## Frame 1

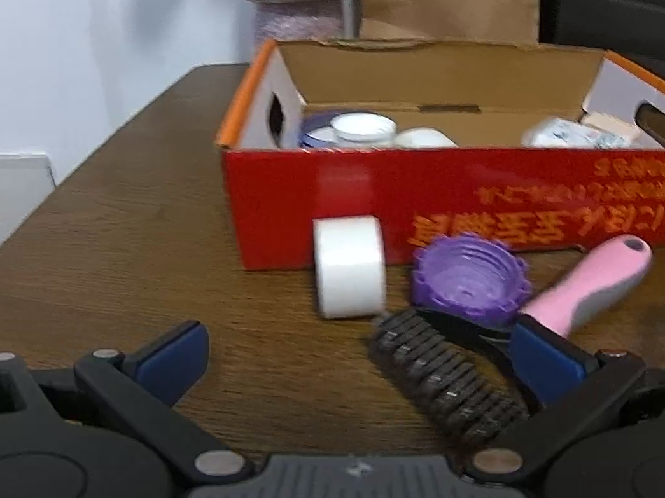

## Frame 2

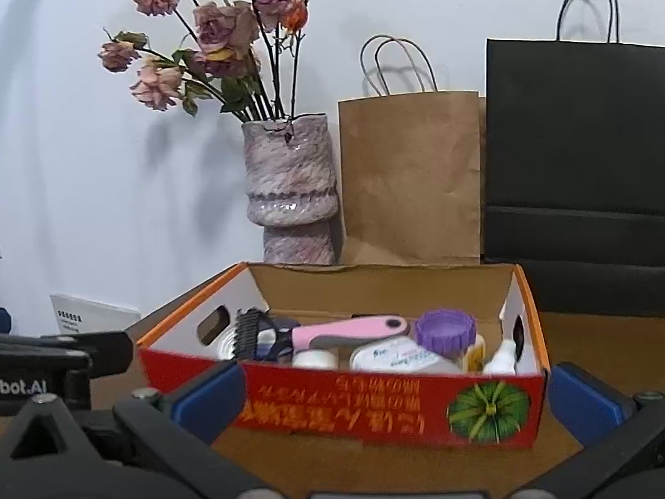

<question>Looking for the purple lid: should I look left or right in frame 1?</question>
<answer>right</answer>
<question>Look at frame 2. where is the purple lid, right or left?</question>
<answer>right</answer>
